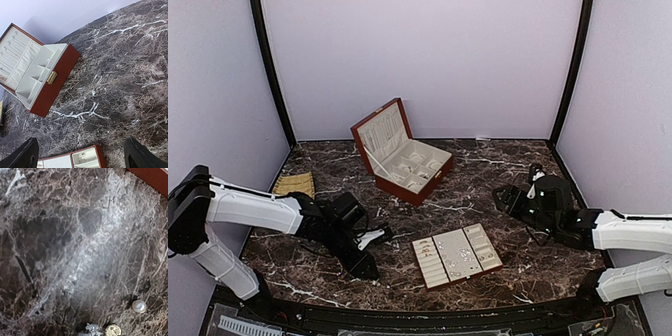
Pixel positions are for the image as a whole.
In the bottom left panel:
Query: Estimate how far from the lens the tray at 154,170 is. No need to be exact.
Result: The depth is 4 inches.
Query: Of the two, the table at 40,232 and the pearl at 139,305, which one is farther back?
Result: It would be the pearl.
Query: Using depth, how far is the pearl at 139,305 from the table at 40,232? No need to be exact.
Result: Around 3 inches, point to point.
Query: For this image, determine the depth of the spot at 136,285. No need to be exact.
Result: Around 5 inches.
